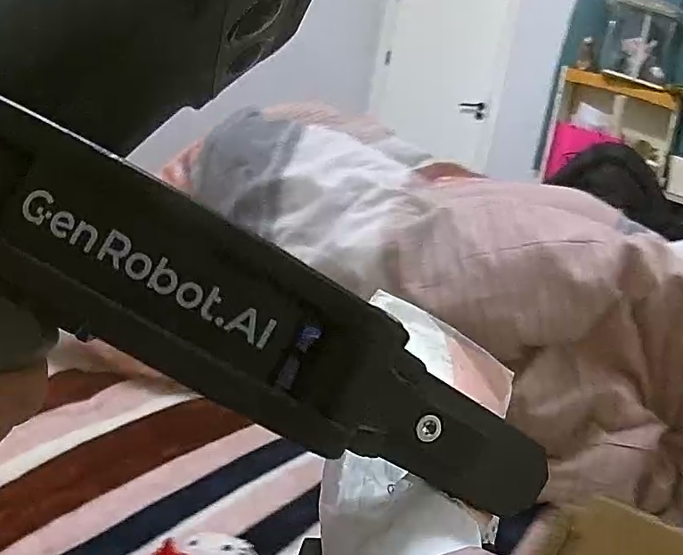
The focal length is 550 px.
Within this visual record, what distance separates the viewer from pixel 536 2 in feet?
9.406

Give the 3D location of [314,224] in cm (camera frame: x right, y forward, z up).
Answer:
(-2.7, 56.1, 5.5)

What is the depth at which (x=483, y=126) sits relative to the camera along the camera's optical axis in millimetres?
3226

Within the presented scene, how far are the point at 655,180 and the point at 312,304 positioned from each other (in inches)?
89.93

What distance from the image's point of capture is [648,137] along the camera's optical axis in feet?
8.013

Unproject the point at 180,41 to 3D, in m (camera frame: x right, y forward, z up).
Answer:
(-0.028, 0.089, 0.043)

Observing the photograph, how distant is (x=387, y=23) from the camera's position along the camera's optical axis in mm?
3537

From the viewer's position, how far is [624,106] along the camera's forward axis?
8.074 ft

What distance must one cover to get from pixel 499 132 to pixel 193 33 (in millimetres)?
3324

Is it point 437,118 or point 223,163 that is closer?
point 223,163

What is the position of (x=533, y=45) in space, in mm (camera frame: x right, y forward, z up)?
(1070, 2925, 1434)

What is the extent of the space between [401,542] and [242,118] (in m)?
0.705

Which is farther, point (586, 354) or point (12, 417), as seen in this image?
point (586, 354)

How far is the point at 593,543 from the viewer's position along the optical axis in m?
0.208

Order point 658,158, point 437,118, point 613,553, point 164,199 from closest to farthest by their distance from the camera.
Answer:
1. point 164,199
2. point 613,553
3. point 658,158
4. point 437,118

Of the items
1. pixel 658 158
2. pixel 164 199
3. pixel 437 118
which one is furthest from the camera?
pixel 437 118

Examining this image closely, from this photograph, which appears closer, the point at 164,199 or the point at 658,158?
the point at 164,199

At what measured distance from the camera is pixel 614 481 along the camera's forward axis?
1.317ft

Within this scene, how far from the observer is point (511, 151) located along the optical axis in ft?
10.260

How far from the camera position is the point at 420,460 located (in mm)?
85

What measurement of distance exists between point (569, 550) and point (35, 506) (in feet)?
1.259

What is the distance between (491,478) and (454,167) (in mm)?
936

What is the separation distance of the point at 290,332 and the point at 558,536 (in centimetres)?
18.9
